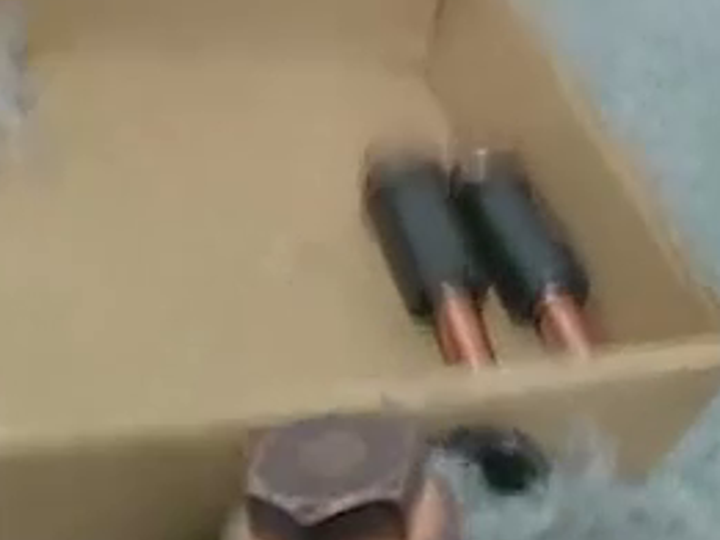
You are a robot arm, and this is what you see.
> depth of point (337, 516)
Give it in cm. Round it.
11 cm
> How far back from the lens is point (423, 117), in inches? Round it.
14 in
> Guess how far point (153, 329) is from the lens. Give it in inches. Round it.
11 in
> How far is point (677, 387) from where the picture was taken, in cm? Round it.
24 cm
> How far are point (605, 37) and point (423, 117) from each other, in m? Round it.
0.09 m
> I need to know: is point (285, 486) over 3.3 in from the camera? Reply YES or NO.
YES
